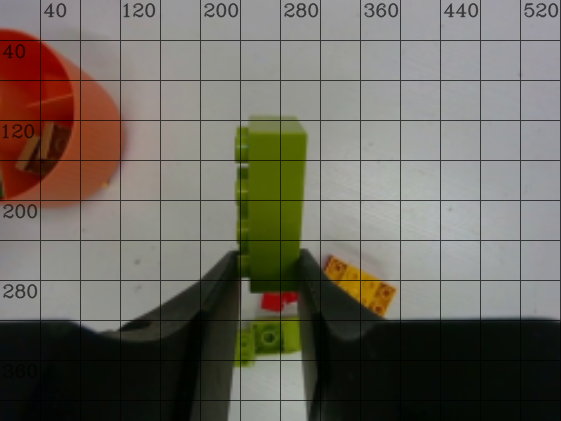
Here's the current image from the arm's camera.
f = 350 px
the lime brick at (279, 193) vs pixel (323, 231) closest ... lime brick at (279, 193)
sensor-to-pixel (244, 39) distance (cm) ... 37.1
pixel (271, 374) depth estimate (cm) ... 34.3
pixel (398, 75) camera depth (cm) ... 35.5
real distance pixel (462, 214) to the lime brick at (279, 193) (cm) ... 28.3
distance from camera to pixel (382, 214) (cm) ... 34.6
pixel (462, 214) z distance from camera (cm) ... 34.0
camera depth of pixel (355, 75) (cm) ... 35.8
